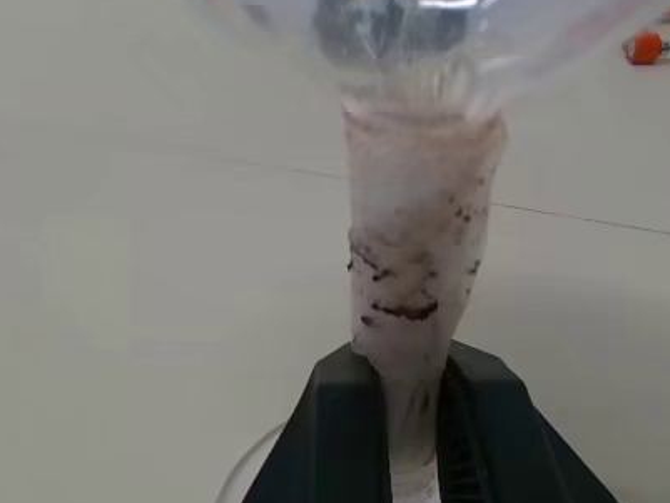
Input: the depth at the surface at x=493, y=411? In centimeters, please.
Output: 7.3 cm
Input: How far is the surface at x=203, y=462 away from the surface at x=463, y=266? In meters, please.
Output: 0.085 m
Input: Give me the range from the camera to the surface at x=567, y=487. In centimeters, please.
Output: 6.5 cm
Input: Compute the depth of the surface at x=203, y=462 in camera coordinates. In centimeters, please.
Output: 13.5 cm
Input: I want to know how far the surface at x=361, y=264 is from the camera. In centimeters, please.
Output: 7.5 cm
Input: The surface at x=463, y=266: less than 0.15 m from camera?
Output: Yes
